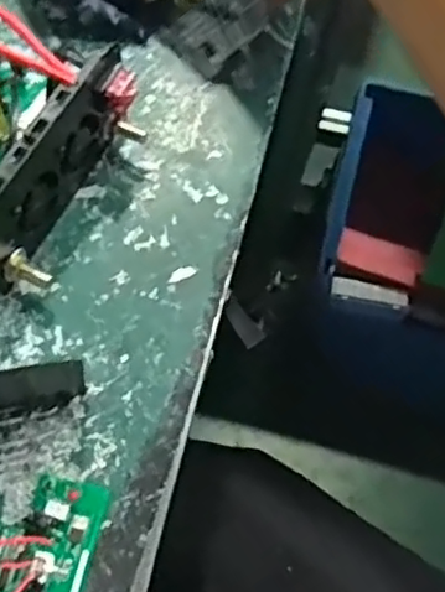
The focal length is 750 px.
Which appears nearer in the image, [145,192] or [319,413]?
[145,192]

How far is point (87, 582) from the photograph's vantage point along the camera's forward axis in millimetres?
345

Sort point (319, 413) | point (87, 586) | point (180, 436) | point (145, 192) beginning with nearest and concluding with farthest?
point (87, 586)
point (180, 436)
point (145, 192)
point (319, 413)

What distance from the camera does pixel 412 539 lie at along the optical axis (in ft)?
3.461

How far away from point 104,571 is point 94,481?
43 millimetres

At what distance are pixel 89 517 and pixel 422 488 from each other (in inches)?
32.76

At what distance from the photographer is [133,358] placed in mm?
392

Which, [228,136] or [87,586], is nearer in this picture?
[87,586]

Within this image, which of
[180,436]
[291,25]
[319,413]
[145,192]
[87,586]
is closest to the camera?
[87,586]

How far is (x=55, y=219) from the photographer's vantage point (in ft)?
1.350

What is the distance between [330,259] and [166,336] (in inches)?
23.29

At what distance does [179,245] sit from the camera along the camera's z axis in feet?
1.381

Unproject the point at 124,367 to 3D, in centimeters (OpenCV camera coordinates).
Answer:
(-5.1, 3.7, 38.9)

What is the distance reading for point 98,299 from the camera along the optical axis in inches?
15.85

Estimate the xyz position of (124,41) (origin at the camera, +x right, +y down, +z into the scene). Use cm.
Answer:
(-6.2, -16.0, 47.2)

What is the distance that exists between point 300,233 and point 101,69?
35.44 inches

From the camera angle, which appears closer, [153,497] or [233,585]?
[153,497]

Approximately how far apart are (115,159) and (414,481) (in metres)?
0.816

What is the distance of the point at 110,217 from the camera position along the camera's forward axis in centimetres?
42.3

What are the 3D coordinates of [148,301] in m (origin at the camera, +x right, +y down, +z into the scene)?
(-0.041, 0.003, 0.405)

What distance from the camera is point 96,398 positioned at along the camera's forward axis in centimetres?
38.1

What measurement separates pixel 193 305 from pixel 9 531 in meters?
0.150

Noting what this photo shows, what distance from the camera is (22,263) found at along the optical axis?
383mm
